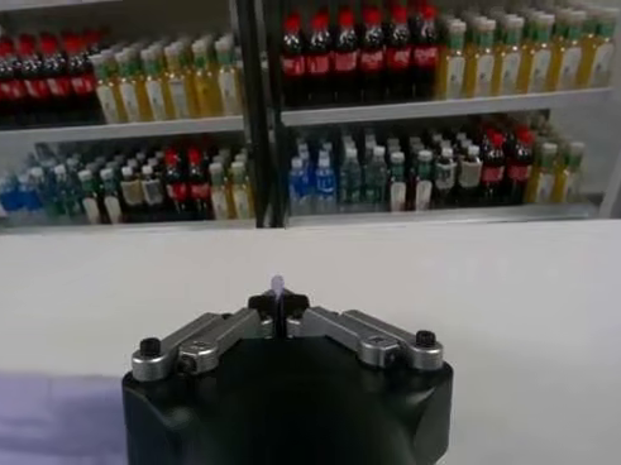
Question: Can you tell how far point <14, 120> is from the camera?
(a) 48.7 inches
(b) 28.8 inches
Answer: (a)

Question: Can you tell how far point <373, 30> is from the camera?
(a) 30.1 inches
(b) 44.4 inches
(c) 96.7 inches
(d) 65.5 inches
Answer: (b)

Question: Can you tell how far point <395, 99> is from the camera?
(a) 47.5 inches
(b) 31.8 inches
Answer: (a)

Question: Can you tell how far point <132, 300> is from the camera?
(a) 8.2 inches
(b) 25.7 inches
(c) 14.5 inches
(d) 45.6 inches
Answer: (c)

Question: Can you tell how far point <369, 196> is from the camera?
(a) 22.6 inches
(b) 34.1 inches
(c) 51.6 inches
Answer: (c)

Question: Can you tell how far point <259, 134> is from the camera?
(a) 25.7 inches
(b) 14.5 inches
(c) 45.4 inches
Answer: (c)

